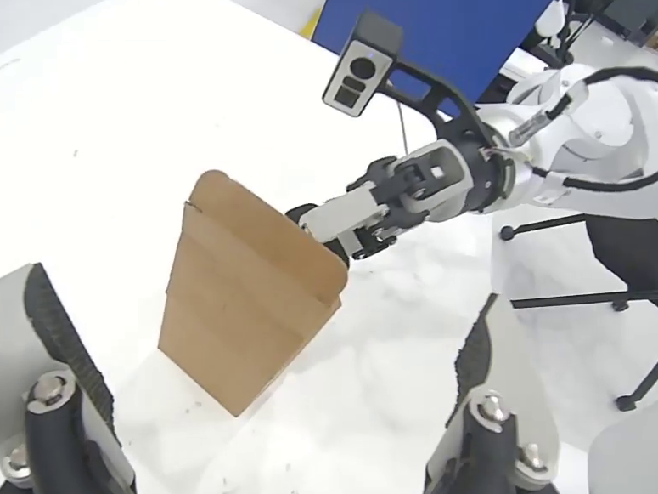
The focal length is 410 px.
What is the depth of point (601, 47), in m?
3.840
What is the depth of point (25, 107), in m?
0.389
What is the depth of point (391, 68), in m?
0.277
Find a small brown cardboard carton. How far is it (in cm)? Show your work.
Position in the image: (251, 288)
Endpoints: (178, 244), (300, 349)
Span in pixels = sqrt((300 - 178)^2 + (349 - 244)^2) = 161 px
Actual span ≈ 7.9 cm
Depth = focal length * actual span / span in pixels = 410 * 7.9 / 161 = 20.1 cm
